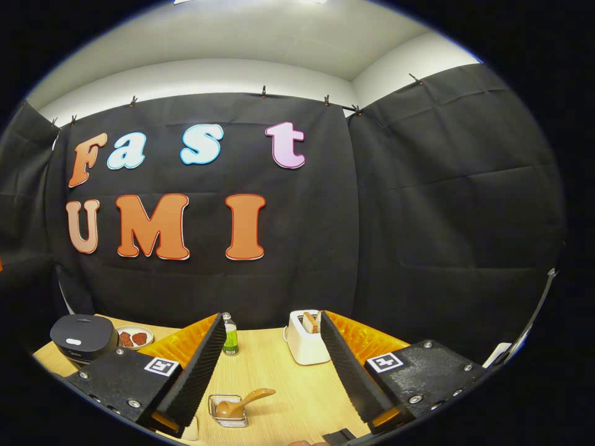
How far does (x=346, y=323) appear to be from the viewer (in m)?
0.12

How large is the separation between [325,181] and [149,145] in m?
0.88

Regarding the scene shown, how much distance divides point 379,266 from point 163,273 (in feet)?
3.17

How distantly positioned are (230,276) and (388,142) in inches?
40.18

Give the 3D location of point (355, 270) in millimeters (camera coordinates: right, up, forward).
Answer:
(301, -269, 955)

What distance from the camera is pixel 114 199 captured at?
0.61 m

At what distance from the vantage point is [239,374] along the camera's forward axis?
42.5cm

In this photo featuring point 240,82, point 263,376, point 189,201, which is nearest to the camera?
point 263,376

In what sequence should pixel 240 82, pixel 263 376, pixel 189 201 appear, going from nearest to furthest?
pixel 263 376, pixel 189 201, pixel 240 82

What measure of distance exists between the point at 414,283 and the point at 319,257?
1.497ft

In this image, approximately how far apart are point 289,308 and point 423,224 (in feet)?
2.38

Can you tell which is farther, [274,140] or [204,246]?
[274,140]

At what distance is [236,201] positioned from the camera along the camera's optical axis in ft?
2.63

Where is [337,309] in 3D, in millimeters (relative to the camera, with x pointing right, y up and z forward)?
(222, -503, 927)

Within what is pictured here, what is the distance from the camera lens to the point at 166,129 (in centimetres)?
69.0

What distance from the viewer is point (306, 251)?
887mm

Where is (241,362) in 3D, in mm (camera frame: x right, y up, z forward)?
(-168, -543, 495)

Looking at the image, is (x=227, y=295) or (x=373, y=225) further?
(x=373, y=225)

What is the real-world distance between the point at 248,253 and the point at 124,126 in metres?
1.03

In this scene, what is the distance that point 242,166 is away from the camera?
81.1 cm

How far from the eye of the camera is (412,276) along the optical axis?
677 mm

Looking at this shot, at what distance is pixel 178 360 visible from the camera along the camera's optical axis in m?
0.07

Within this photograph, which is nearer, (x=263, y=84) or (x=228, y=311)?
(x=228, y=311)
